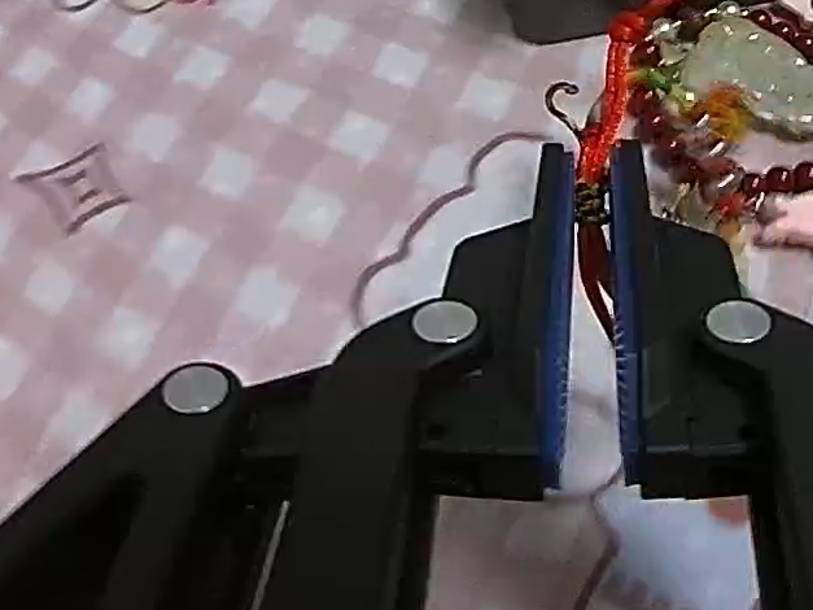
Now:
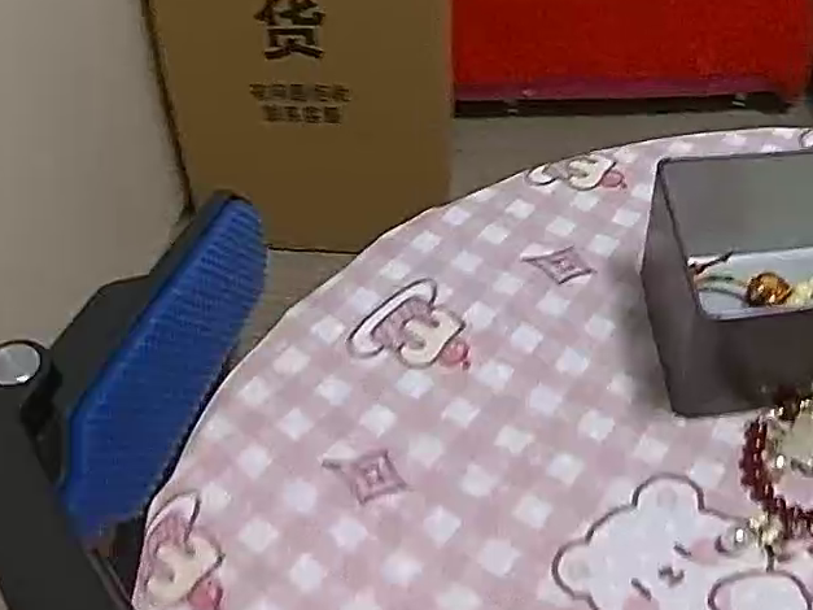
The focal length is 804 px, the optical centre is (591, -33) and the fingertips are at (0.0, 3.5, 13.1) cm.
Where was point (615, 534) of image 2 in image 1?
[444, 239]
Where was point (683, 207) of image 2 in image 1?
out of view
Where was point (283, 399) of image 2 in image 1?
out of view
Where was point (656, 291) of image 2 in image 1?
out of view
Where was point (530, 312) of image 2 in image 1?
out of view
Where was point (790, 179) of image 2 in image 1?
out of view
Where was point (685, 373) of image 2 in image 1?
out of view
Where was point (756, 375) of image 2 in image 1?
out of view
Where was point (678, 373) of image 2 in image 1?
out of view
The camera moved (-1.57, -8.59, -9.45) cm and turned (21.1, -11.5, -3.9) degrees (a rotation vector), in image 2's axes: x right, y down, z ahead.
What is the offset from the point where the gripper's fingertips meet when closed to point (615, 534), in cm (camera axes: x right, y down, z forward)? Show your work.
In image 1: (444, 239)
Lens distortion: too large to triangulate
Depth by eye ≈ 23.7 cm
Right of the camera ≈ 0.9 cm
Down from the camera ≈ 20.5 cm
From the fingertips = (right, down, depth) − fingertips = (0.9, 20.5, 23.7) − (0.0, 3.5, 13.1) = (0.9, 17.0, 10.6) cm
Between the fingers? no
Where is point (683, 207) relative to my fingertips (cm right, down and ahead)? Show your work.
In image 1: out of view, so can't triangulate
Depth by eye ≈ 35.5 cm
Right of the camera ≈ 4.2 cm
Down from the camera ≈ 11.0 cm
From the fingertips = (right, down, depth) − fingertips = (4.2, 11.0, 35.5) − (0.0, 3.5, 13.1) = (4.2, 7.5, 22.4) cm
Between the fingers? no
